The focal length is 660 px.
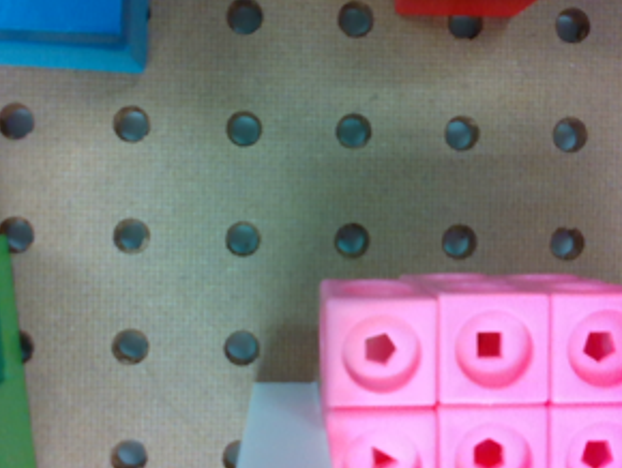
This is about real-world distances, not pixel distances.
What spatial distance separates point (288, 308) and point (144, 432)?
43mm

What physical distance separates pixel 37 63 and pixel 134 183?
3.3 centimetres

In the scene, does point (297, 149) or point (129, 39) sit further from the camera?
point (297, 149)

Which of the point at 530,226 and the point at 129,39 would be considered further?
the point at 530,226

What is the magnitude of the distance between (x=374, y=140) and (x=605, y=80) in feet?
0.18

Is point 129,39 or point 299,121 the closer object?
point 129,39

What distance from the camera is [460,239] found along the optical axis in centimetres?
15.6

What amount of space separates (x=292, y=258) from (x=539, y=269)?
5.8 centimetres

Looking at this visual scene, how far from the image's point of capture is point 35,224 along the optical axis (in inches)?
5.84

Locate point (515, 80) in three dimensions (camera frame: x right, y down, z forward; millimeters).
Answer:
(48, -36, 154)

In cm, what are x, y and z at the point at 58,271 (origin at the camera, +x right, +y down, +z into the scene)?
(-5.7, 0.8, 14.9)

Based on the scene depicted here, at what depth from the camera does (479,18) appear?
153 millimetres

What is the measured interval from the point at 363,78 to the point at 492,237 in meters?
0.05

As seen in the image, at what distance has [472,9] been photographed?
0.15 metres

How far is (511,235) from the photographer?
0.15m

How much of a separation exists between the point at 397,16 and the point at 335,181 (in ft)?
0.13

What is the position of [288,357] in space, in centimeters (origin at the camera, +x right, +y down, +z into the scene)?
(-0.5, 2.9, 15.3)

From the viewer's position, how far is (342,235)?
6.06 inches

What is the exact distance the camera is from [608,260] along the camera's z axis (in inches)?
6.17

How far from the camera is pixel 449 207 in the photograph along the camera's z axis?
0.15 metres

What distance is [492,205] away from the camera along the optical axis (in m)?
0.15
